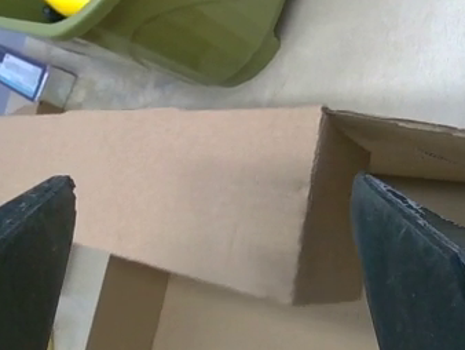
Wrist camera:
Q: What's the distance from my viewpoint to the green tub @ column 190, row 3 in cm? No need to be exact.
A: It's 36 cm away.
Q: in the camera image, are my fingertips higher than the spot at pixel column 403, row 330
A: Yes.
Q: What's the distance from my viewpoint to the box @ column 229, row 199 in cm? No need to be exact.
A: It's 19 cm away.
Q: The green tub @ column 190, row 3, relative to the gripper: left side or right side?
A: I'm going with left.
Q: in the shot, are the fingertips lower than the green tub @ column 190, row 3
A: Yes.
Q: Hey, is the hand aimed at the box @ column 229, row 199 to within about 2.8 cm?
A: No
